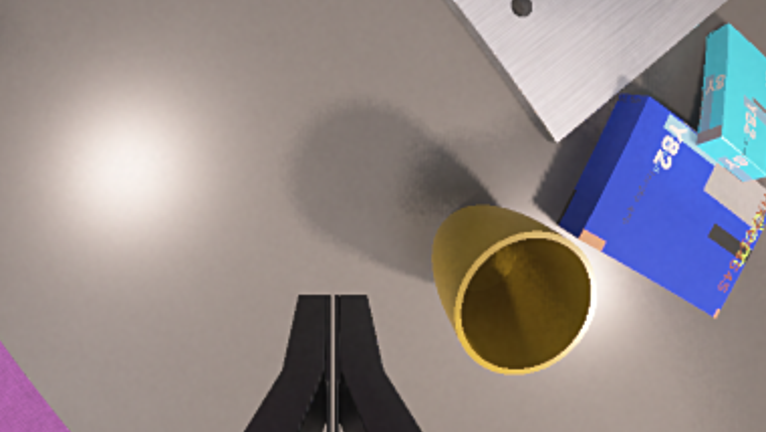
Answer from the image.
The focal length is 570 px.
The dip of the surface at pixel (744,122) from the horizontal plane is 25°.
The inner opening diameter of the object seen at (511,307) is 5.6 centimetres.
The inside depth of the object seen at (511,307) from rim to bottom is 7.3 centimetres.
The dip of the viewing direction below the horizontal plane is 75°.
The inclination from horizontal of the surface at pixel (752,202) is 0°.
